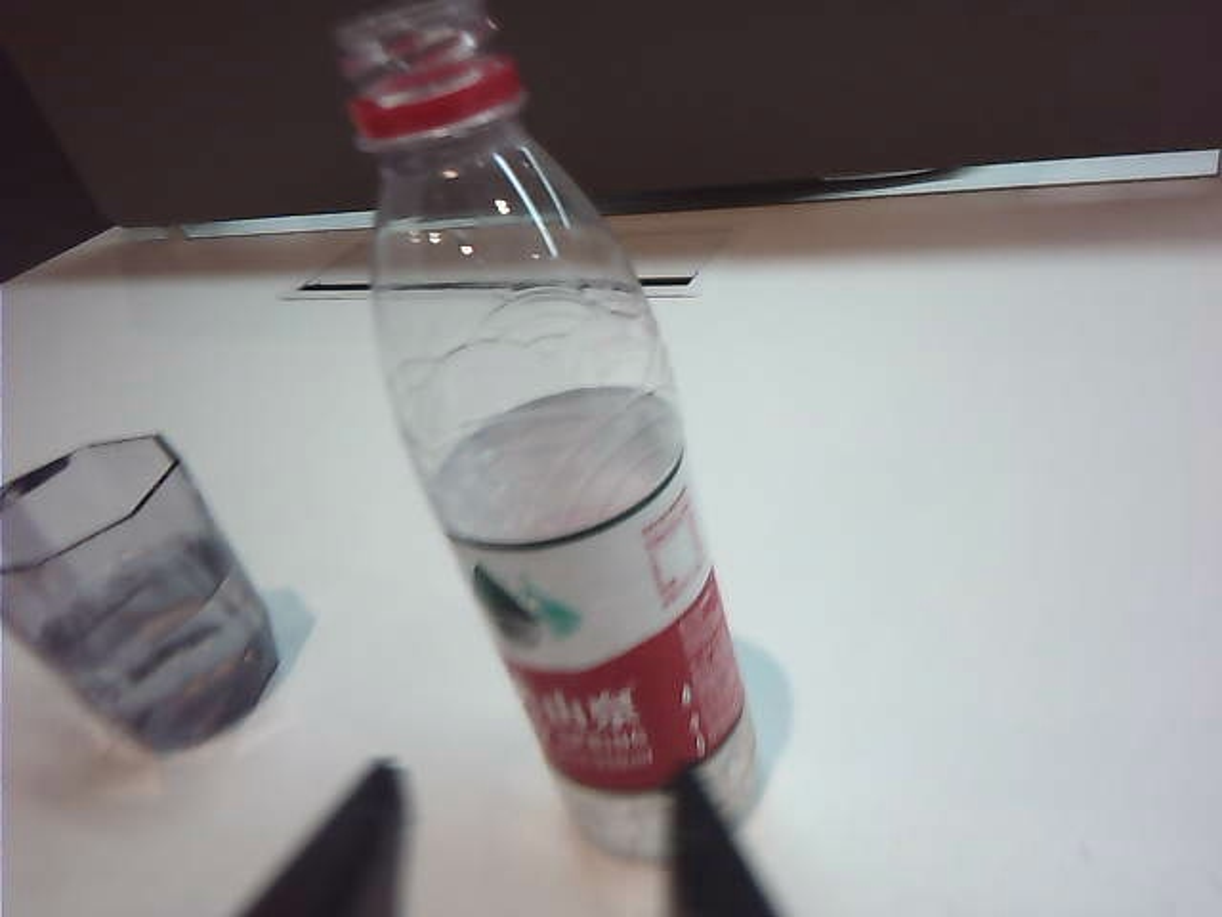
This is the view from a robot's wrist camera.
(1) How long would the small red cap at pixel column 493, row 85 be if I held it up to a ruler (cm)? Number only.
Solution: 3.0
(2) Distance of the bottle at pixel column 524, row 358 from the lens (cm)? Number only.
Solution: 17.0
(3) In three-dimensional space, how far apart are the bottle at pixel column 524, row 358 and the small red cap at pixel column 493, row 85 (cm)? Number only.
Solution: 4.9
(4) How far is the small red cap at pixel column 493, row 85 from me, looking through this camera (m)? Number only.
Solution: 0.150
